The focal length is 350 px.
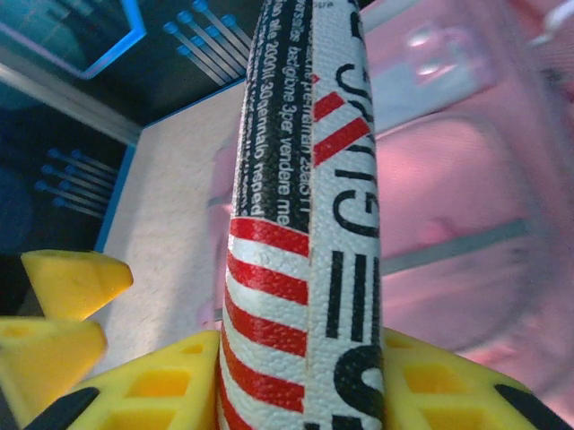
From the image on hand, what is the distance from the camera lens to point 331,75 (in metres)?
0.070

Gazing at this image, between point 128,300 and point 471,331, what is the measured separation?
551mm

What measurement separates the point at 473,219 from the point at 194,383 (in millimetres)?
162

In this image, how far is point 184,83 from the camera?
0.659m

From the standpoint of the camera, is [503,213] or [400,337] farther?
[503,213]

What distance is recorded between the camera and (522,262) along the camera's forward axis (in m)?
0.161

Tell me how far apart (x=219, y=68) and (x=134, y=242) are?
34.4 centimetres

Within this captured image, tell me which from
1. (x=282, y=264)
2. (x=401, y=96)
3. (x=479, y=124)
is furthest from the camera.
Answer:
(x=401, y=96)

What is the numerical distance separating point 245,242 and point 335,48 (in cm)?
4.4

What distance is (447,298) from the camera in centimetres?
16.8

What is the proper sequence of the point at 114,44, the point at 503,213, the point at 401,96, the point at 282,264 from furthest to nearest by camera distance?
the point at 114,44, the point at 401,96, the point at 503,213, the point at 282,264

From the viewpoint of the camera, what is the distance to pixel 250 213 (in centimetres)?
6.5

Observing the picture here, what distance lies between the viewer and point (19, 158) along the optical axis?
0.664m

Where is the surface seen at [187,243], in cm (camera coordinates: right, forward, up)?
(-15.1, 52.8, -3.7)

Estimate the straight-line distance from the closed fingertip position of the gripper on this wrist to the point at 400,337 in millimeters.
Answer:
28

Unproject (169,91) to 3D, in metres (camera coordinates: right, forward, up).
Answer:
(-0.234, 0.689, 0.250)

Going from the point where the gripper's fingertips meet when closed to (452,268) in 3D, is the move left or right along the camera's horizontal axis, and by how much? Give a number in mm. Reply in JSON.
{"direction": "right", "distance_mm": 80}

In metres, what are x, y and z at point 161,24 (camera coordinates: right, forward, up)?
(-0.195, 0.538, 0.300)

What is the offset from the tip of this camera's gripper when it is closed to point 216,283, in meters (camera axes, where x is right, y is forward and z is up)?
(-0.094, 0.360, -0.049)

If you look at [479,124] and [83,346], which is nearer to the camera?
[83,346]

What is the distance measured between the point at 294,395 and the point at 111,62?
2.401 feet

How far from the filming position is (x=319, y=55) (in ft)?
0.233

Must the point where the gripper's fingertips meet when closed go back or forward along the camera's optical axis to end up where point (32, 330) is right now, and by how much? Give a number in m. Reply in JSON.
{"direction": "forward", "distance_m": 0.043}

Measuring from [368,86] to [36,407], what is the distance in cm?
15.5

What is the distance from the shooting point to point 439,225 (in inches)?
7.41

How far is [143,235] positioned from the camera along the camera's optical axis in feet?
2.038

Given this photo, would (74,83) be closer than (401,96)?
No
